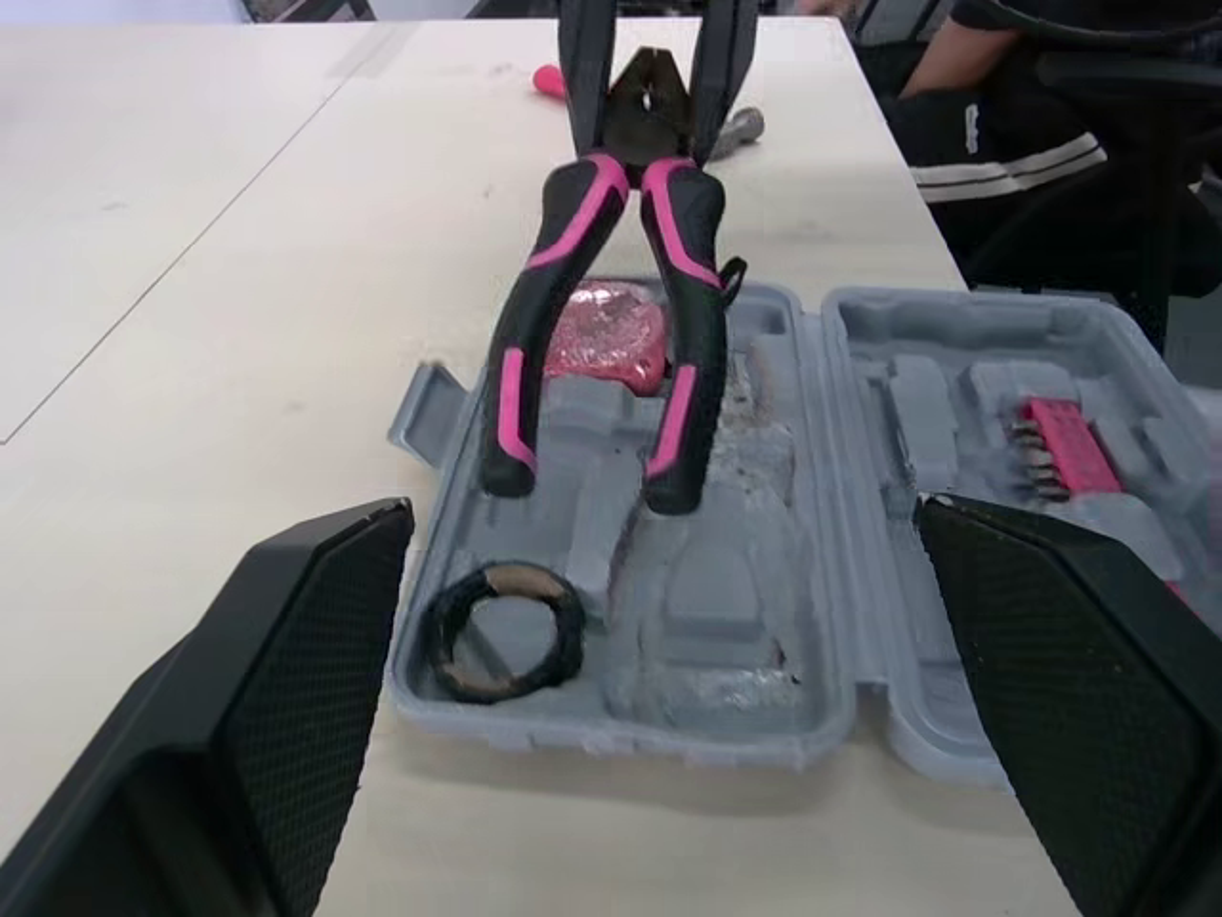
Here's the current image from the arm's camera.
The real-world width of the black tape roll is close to 44 mm.
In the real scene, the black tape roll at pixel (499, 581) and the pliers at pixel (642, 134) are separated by 134 mm, point to point.
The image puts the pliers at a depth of 210 mm.
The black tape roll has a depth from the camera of 220 mm.
